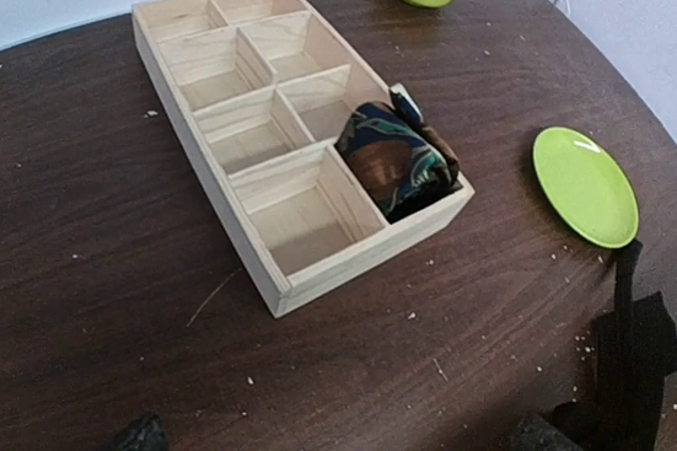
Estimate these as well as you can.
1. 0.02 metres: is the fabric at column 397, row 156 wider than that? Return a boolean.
True
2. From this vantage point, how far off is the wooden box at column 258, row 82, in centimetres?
Approximately 33.7 centimetres
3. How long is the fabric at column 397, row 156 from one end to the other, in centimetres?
Approximately 8.3 centimetres
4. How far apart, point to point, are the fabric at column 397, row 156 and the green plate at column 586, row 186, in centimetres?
Approximately 28.1 centimetres
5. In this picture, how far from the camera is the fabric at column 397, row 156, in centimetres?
Approximately 25.2 centimetres
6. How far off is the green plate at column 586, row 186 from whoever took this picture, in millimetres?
Approximately 399 millimetres
